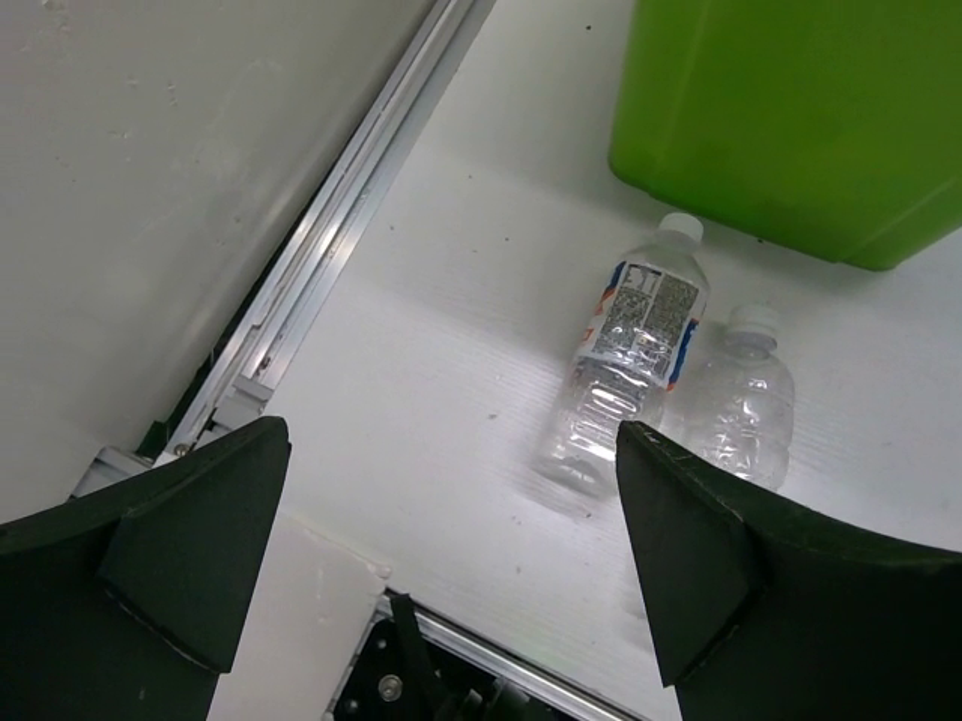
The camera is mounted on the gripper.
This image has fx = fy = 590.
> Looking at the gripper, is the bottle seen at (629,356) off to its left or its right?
Right.
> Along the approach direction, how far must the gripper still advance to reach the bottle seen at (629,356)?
14.9 cm.
